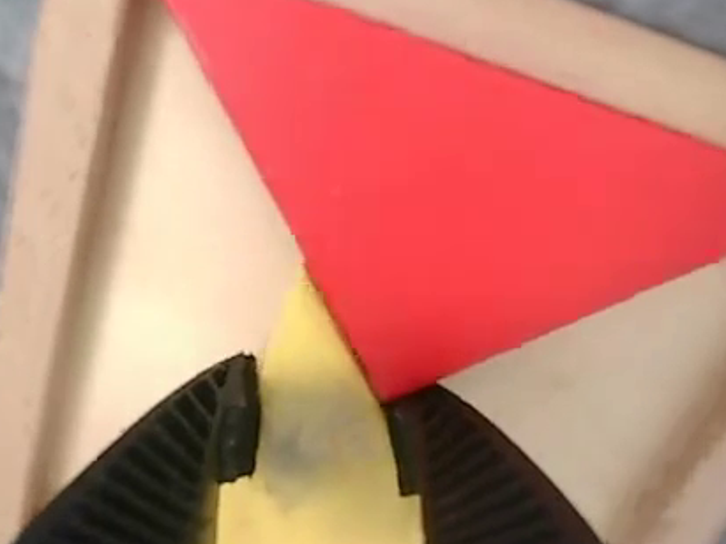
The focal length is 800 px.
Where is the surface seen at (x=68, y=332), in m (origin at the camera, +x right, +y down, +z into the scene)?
(-0.050, 0.010, 0.136)

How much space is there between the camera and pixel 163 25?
4.54 inches

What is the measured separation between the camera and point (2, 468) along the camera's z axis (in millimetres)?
147

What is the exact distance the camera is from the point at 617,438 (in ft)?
0.49

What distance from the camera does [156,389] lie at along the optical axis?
146 mm

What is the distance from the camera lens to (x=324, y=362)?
0.433 ft

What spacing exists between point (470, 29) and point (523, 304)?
0.04 m

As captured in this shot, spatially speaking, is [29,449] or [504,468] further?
[29,449]

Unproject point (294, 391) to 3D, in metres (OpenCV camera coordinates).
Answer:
(-0.011, 0.020, 0.134)

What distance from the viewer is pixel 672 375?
0.14m

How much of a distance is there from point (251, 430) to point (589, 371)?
0.06 m

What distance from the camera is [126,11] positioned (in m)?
0.11

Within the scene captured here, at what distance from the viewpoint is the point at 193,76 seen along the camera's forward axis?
0.12 meters

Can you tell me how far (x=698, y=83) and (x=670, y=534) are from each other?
8.6cm

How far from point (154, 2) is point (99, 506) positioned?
0.225 ft

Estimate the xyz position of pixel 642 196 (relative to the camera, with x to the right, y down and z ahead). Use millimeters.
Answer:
(41, -11, 119)

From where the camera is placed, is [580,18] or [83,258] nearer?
[580,18]

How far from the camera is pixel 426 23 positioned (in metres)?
0.11

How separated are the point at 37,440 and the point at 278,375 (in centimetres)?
4.8

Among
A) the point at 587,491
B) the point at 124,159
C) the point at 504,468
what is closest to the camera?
the point at 504,468

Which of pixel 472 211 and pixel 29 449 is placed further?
pixel 29 449

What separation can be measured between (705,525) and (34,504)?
0.13 metres

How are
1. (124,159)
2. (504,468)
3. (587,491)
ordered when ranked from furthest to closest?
1. (587,491)
2. (124,159)
3. (504,468)
